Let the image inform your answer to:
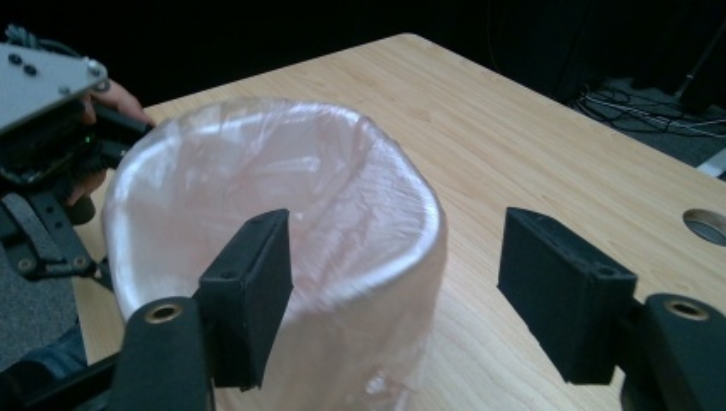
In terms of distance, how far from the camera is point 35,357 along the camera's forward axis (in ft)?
1.106

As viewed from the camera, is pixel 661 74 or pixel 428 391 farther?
pixel 661 74

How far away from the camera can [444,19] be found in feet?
5.105

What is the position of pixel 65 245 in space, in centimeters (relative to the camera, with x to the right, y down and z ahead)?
(-15.7, 2.2, 19.6)

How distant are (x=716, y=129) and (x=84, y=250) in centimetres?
223.6

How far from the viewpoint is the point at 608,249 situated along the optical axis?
1.117ft

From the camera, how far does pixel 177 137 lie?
0.181 meters

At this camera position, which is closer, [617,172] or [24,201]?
[24,201]

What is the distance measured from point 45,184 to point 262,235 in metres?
0.197

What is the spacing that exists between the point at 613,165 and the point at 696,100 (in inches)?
71.42

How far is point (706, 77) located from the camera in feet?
5.339

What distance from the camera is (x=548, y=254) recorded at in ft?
0.263

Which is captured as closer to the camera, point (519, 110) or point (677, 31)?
point (519, 110)

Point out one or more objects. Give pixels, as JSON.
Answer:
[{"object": "thin clear plastic bag", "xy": [283, 197]}]

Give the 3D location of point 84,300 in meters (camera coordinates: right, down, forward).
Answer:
(-0.228, 0.078, 0.303)

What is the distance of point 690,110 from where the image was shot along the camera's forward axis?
5.619 feet

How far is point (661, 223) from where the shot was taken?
36.2 cm

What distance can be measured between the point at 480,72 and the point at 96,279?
562 mm
